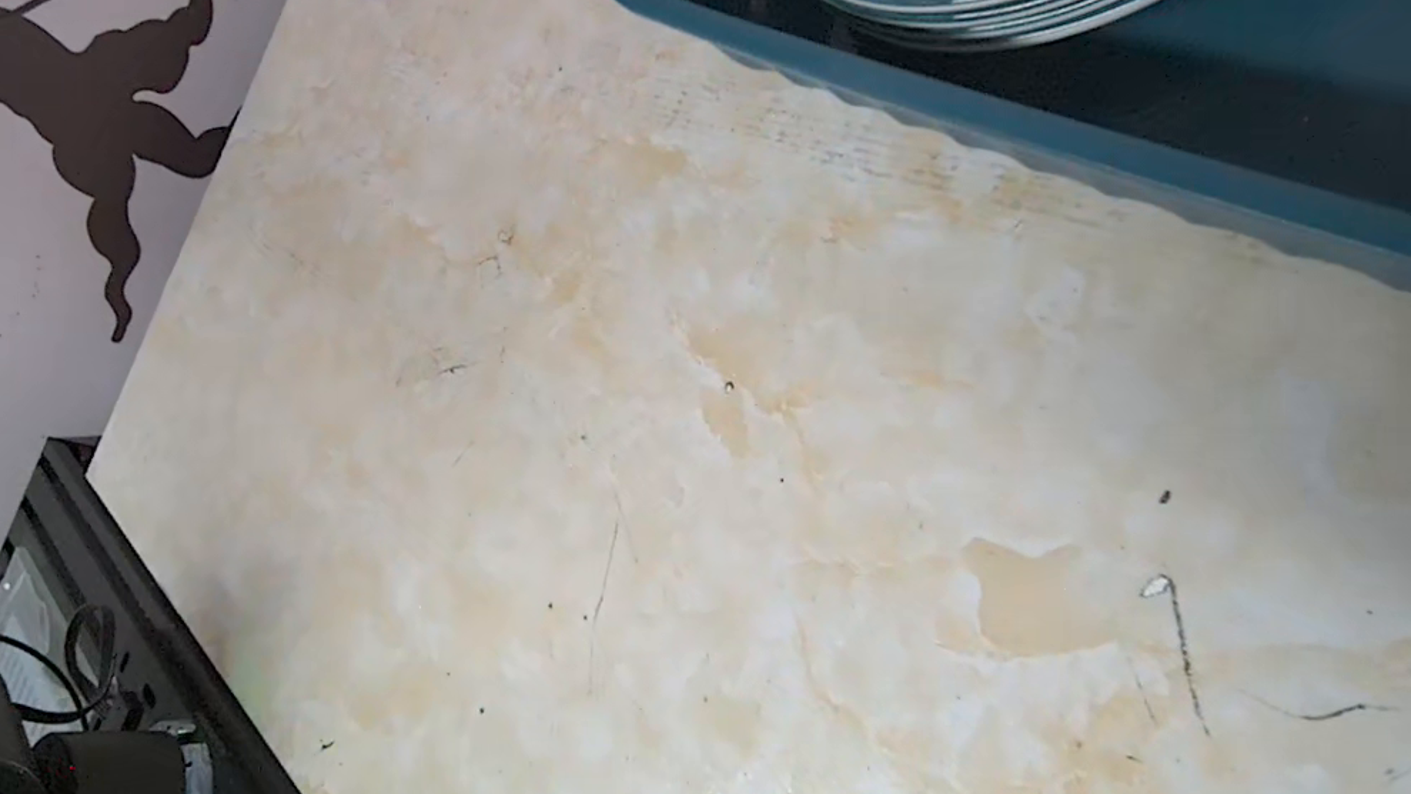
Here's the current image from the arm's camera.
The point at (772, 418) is 0.0 centimetres above the tabletop.
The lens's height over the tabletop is 27.0 centimetres.
